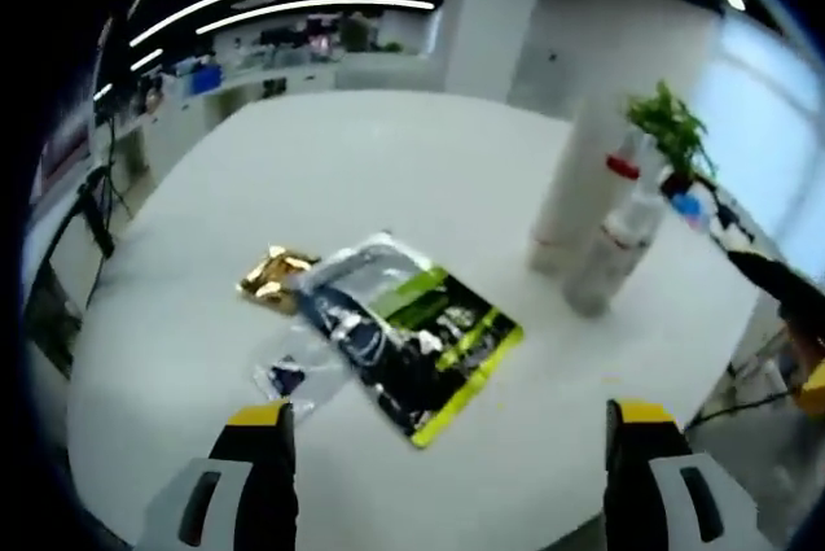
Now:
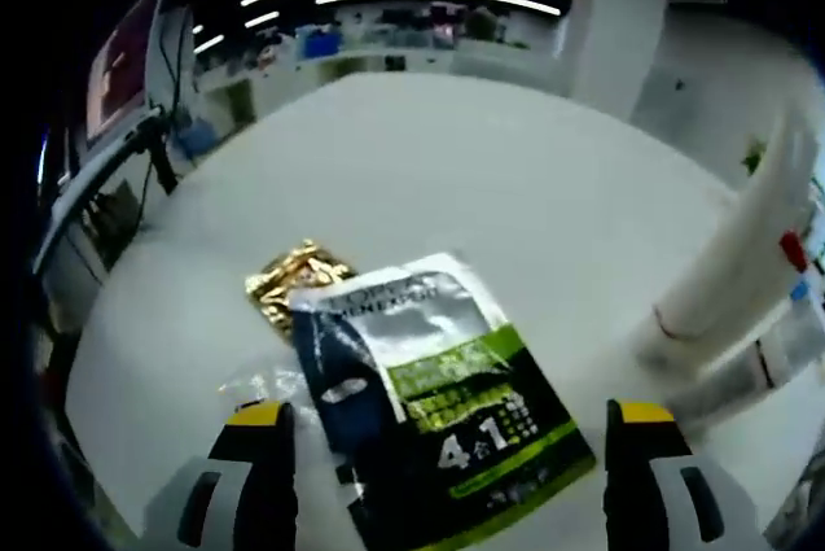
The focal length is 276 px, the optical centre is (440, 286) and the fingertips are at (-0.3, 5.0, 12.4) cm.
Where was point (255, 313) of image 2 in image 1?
[252, 305]
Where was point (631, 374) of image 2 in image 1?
[527, 275]
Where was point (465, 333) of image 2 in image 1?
[408, 275]
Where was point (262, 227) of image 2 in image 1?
[225, 244]
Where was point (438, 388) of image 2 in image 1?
[403, 308]
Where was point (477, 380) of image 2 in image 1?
[426, 298]
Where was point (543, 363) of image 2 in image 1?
[464, 281]
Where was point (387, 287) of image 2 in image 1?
[348, 260]
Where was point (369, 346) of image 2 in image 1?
[352, 296]
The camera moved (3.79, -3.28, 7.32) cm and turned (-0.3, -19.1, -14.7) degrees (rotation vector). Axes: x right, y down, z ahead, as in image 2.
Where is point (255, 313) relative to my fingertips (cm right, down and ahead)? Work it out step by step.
Same point in image 1: (252, 305)
Lens distortion: large, but it has little effect on this depth
Without the rotation = (252, 305) rotated by (0.3, 19.1, 14.7) degrees = (366, 270)
Parallax in x = 366 - 255 = 111 px
Pixels from centre = 366 - 440 = -74 px
Depth = (focal length × move right - pixels from centre × move ahead) / parallax = (276 × 3.79 - (-74) × 7.32) / 111 = (1046.04 - (-541.68)) / 111 = 1587.72 / 111 = 14.3 cm
Right of the camera ≈ -11.6 cm
Down from the camera ≈ 1.7 cm
Offset = (right, down, depth) - fingertips = (-11.6, 1.7, 14.3) - (-0.3, 5.0, 12.4) = (-11.3, -3.3, 1.9) cm
If I closed now, would that point be between the fingertips? no
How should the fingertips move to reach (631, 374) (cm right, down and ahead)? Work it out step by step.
Same point in image 1: (527, 275)
Lens distortion: too large to triangulate
Depth by eye ≈ 13.8 cm
Right of the camera ≈ 12.1 cm
Down from the camera ≈ 5.6 cm
Offset = (right, down, depth) - fingertips = (12.1, 5.6, 13.8) - (-0.3, 5.0, 12.4) = (12.4, 0.6, 1.4) cm
If I closed now, would that point be between the fingertips? no
